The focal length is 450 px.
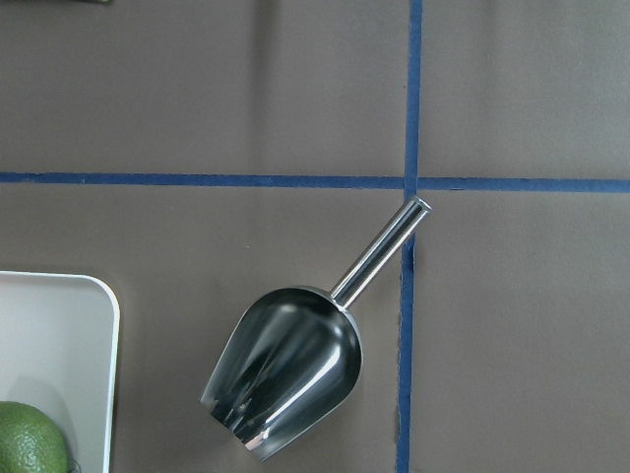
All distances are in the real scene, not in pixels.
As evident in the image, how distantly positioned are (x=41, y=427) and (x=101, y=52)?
32.8cm

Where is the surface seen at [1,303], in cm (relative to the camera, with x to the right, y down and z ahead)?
(-28.5, 6.2, 41.1)

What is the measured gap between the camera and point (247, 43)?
399mm

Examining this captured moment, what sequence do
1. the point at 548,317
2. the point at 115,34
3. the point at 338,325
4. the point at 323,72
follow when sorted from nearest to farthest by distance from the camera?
the point at 338,325 → the point at 548,317 → the point at 323,72 → the point at 115,34

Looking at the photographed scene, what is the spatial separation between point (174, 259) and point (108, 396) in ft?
0.420

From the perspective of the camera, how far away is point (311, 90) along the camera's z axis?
38.9 centimetres

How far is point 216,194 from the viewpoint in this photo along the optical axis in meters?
0.395

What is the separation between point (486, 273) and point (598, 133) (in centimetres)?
14.0

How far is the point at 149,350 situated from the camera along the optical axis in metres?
0.394

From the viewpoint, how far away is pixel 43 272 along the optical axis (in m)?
0.411

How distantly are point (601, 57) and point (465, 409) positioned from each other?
299mm

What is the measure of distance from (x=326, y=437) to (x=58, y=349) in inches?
9.67

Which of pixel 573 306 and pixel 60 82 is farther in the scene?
pixel 60 82

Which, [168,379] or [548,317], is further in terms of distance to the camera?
[168,379]

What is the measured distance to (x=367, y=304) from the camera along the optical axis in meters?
0.372

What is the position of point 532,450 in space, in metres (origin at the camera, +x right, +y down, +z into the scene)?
(0.166, 0.166, 0.349)

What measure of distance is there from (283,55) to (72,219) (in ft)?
0.782

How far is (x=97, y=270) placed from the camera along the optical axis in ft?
1.326

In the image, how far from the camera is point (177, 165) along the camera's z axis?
40.1cm

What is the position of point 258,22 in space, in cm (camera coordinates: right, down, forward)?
(-5.1, -18.7, 39.9)

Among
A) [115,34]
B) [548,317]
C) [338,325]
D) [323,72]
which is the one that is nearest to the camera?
[338,325]

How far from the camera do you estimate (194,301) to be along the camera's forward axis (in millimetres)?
391

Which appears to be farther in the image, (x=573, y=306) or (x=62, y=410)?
(x=62, y=410)
